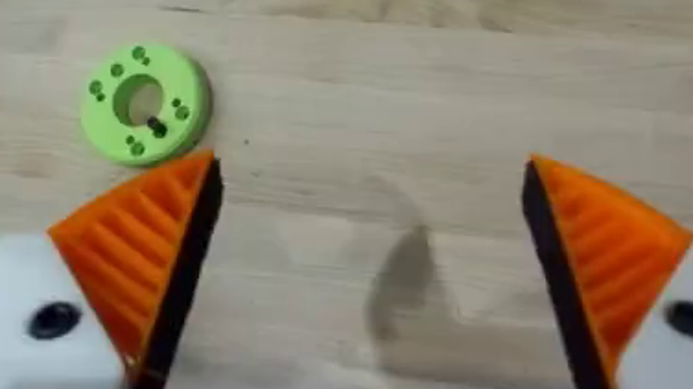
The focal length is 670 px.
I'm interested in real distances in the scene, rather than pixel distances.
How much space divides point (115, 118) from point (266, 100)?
10.3 cm

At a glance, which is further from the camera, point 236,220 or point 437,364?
point 236,220

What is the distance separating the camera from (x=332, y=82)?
1.495 ft

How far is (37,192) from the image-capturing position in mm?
483

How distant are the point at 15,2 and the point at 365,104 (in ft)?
0.948

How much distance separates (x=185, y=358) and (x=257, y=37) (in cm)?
22.1

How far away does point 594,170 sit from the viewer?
415mm

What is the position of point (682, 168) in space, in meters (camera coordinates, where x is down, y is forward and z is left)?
(-0.016, 0.406, -0.204)

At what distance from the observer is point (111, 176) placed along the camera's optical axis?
0.474 m

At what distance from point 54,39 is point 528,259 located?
37.5 cm

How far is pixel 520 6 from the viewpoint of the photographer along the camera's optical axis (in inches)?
17.32

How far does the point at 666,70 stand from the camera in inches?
16.40

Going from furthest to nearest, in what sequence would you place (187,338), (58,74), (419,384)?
(58,74)
(187,338)
(419,384)

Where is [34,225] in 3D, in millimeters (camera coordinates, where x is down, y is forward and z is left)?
(22, 480, 219)

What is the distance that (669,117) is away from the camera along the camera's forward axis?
412mm

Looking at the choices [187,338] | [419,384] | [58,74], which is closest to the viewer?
[419,384]

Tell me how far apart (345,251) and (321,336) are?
0.055 metres

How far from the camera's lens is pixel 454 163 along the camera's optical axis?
0.432 metres

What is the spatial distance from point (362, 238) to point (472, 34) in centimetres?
15.4

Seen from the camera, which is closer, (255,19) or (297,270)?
(297,270)

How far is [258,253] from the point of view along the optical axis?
44.6cm

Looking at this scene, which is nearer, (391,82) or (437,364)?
(437,364)

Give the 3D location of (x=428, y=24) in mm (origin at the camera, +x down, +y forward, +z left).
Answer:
(-115, 450, -56)
